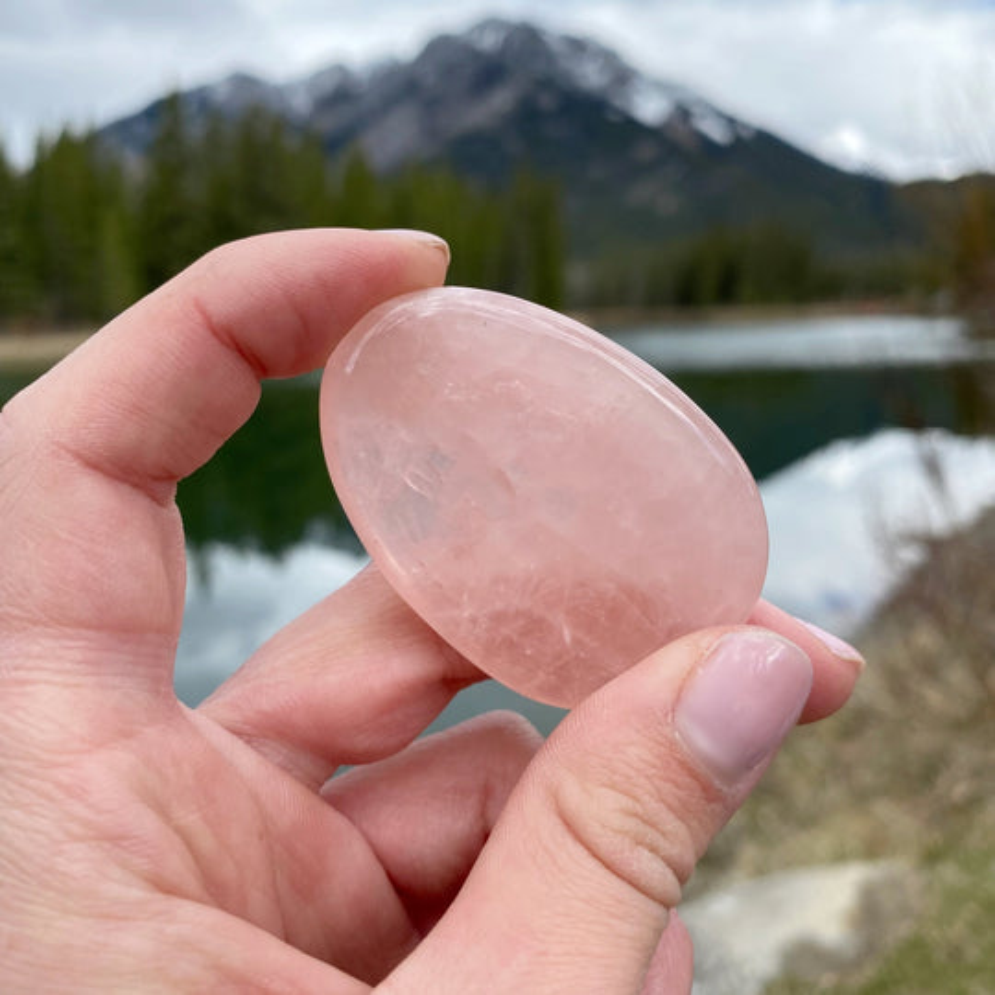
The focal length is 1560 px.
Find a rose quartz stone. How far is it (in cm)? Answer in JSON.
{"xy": [535, 487], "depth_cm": 18.8}
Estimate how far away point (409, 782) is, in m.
0.218
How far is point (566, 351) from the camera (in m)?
0.189
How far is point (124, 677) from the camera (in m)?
0.174
